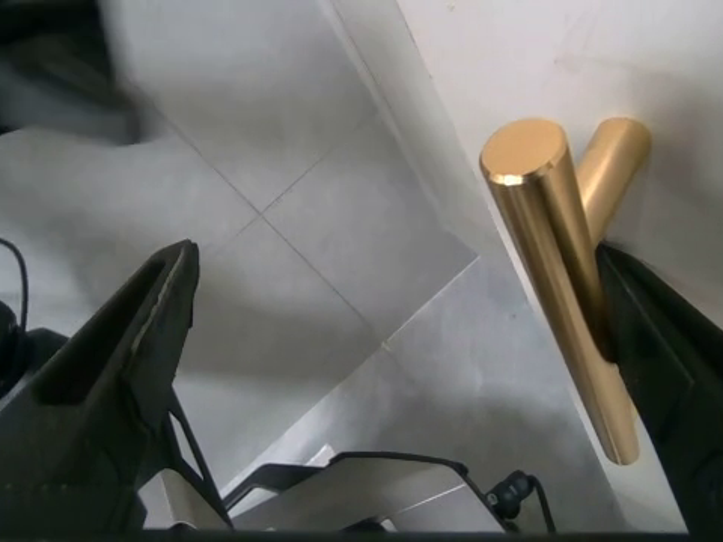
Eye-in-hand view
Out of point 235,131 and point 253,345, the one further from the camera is point 253,345.
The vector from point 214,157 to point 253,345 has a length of 31.0 cm.
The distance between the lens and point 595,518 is 63.4 cm.
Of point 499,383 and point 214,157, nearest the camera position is point 214,157.
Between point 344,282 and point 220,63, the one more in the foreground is point 220,63.
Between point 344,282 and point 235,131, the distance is 27.9 cm.
